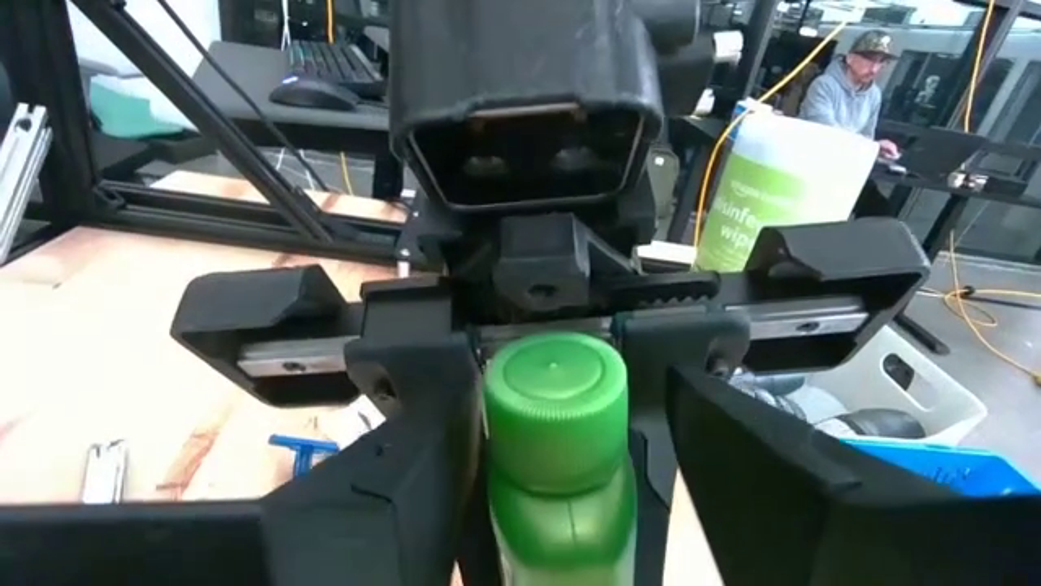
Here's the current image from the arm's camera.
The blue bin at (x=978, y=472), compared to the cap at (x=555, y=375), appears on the right side in the image.
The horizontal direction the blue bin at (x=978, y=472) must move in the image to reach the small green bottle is left.
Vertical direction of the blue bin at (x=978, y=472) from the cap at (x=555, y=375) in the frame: down
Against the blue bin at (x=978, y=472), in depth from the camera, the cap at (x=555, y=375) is closer.
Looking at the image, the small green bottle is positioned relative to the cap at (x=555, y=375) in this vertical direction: down.
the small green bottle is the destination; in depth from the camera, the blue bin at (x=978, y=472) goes closer
